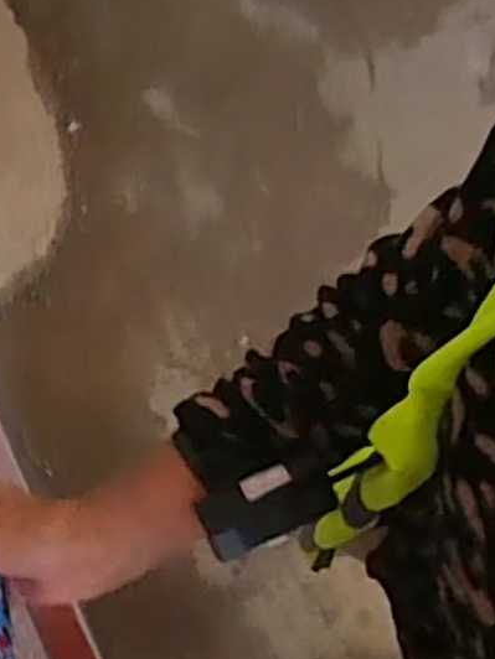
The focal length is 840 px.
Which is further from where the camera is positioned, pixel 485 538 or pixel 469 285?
pixel 469 285

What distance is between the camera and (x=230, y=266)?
153.8 centimetres

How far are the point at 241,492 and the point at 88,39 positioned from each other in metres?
1.925

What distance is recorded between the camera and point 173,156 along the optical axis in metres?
1.513

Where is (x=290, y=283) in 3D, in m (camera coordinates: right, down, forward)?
(0.072, -0.084, 1.563)

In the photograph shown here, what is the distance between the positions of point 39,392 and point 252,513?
105.0 cm

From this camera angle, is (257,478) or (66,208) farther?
(66,208)

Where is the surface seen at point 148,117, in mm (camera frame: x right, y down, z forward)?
(-183, -381, 1501)

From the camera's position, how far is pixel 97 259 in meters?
1.458

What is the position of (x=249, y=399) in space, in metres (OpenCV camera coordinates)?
(-0.001, 0.038, 0.456)

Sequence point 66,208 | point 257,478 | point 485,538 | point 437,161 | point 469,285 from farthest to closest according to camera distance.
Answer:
point 437,161, point 66,208, point 257,478, point 469,285, point 485,538

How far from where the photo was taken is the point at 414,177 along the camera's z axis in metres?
1.603

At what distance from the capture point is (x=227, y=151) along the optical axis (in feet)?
5.055

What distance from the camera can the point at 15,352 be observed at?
139.0 centimetres

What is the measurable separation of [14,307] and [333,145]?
2.142ft

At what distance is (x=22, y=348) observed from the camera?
1.399 m

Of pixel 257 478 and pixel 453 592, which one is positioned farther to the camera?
pixel 257 478

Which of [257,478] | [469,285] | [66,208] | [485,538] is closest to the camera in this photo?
[485,538]

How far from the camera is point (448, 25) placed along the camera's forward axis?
5.290 ft

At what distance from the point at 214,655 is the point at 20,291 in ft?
2.187

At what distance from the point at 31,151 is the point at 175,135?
0.261 m

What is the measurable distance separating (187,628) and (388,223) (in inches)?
32.04

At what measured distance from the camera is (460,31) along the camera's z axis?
1.628 m
